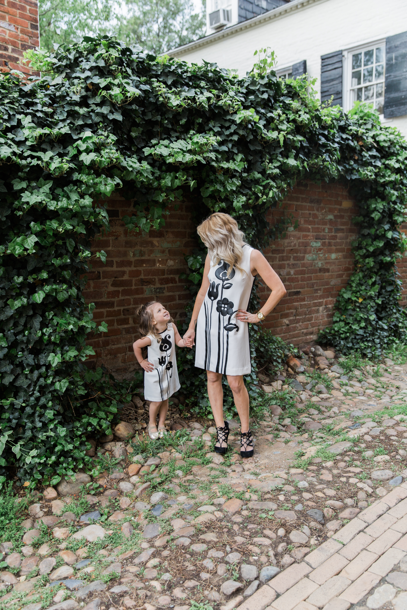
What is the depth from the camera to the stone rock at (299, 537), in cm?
241.4
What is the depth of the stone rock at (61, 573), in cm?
230.9
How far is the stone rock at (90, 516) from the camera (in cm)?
275.0
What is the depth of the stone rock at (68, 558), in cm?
242.6
